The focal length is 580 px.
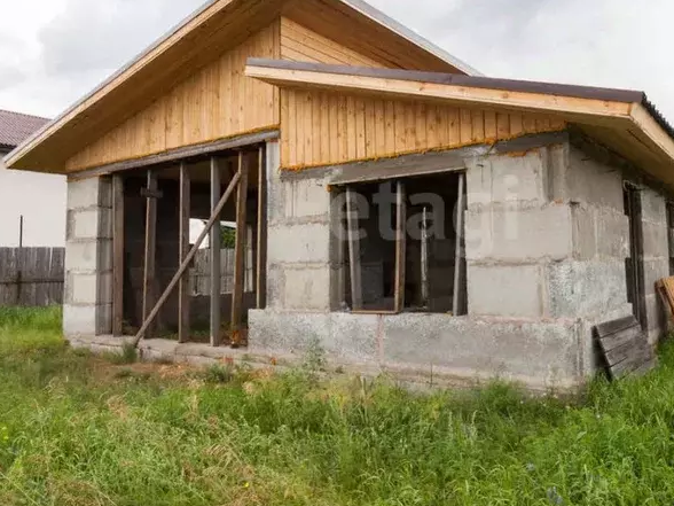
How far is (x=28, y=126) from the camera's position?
85.5ft

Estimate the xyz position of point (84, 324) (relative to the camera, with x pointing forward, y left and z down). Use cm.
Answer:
(1065, 416, 116)

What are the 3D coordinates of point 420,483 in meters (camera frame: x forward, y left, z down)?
(3.84, -0.55, 1.49)

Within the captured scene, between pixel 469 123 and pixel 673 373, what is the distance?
3.44 m

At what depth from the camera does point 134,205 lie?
465 inches

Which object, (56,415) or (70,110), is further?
(70,110)

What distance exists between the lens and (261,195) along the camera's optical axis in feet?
26.9

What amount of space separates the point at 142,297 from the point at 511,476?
8588mm

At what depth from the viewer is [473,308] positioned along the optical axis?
19.3 ft

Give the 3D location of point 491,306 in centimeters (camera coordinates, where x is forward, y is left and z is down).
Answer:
(577, -156, 54)

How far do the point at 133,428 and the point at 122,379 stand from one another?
3658mm

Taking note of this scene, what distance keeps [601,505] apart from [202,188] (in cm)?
1115

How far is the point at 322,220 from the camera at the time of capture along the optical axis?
7.27 metres

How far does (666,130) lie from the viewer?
545 cm

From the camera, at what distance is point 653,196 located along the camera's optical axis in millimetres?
8480

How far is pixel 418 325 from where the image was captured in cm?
628

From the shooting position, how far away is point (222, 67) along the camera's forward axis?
28.4 ft

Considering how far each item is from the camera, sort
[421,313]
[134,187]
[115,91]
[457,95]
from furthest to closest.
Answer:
1. [134,187]
2. [115,91]
3. [421,313]
4. [457,95]

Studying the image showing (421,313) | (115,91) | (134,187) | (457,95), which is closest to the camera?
(457,95)

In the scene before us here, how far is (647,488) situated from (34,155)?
10726 millimetres

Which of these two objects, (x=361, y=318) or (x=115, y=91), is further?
(x=115, y=91)

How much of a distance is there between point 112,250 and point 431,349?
654cm

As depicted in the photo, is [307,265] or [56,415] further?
[307,265]
